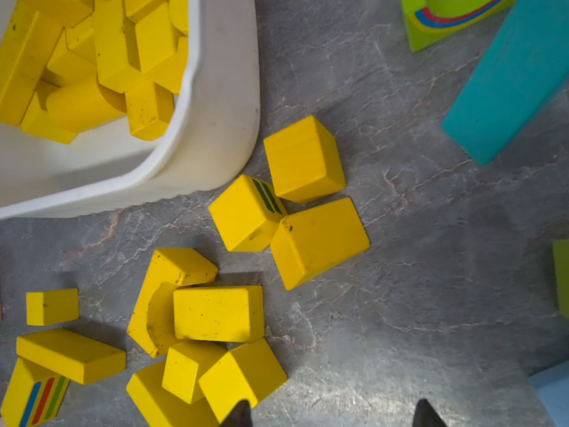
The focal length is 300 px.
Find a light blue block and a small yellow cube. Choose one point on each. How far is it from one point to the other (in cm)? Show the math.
Light blue block: at (550, 33), depth ≈ 10.2 cm
Small yellow cube: at (246, 374), depth ≈ 15.6 cm
Offset in the image plane ≈ 17.8 cm
Depth offset = 15.6 - 10.2 = 5.4 cm
Distance = √(offset in the image plane² + depth offset²) = √(17.8² + 5.4²) = 18.6 cm
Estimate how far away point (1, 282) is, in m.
0.308
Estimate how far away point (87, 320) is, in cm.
25.3
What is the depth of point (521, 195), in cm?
13.5
